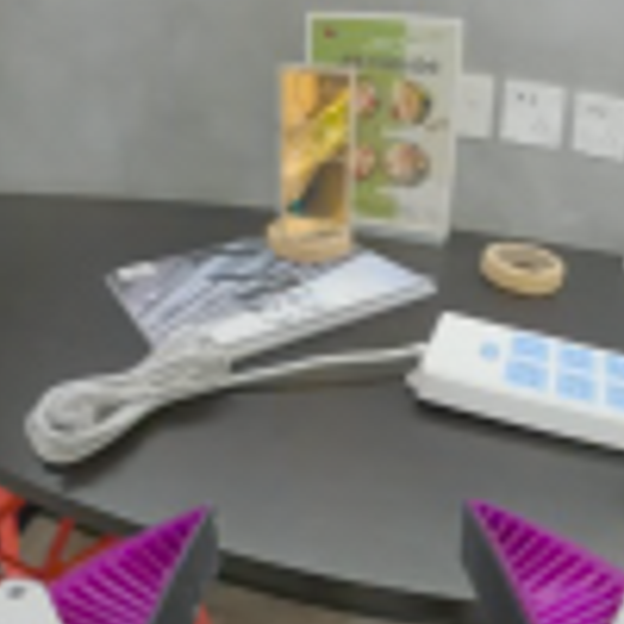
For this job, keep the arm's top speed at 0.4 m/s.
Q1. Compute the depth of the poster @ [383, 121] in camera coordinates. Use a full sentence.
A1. The depth of the poster @ [383, 121] is 696 millimetres.

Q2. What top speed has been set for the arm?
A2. 0.4 m/s

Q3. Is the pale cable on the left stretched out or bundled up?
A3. Most of it is bundled up in a looped coil.

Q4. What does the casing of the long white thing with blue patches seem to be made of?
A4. It seems to be made of plastic.

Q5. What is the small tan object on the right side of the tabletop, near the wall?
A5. A ring that looks like a roll of tape

